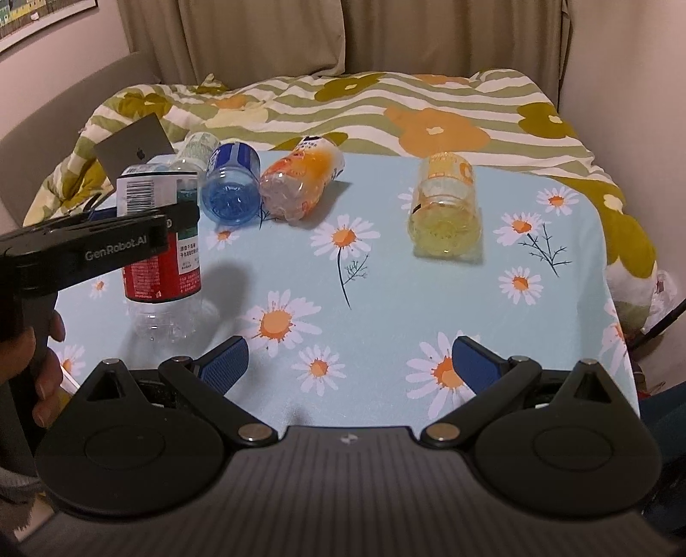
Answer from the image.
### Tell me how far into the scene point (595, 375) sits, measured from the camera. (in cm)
approximately 6.7 centimetres

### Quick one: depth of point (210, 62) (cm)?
approximately 136.0 centimetres

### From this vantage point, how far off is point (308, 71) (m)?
approximately 1.243 metres

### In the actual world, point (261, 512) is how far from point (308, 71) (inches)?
approximately 60.2 inches

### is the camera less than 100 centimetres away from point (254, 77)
no

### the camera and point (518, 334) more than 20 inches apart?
no

